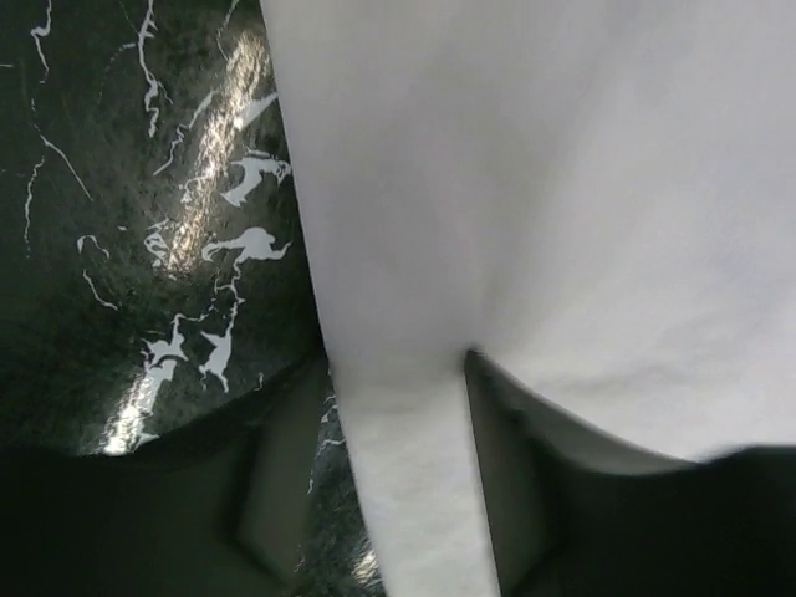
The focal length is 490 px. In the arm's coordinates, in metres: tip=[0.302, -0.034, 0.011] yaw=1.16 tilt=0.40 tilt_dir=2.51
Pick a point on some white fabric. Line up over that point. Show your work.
White fabric: pixel (551, 183)
Going straight down, the gripper lands at: (393, 362)
Gap right in the picture ≈ 0.041 m
Gap up in the picture ≈ 0.055 m
Picture right, in the arm's axes = (cos(yaw), sin(yaw)) = (cos(1.16), sin(1.16)) = (0.399, 0.917)
Picture up, in the arm's axes = (-sin(yaw), cos(yaw)) = (-0.917, 0.399)
Move = gap right · picture right + gap up · picture up = 0.041 · (0.399, 0.917) + 0.055 · (-0.917, 0.399) = (-0.034, 0.060) m
Target = tip + move = (0.302, -0.034) + (-0.034, 0.060) = (0.268, 0.026) m
Length of the move = √((-0.034)² + 0.060²) = 0.069 m
Lined up before moving (within 0.02 m)? 0.069 ≥ 0.02, so no
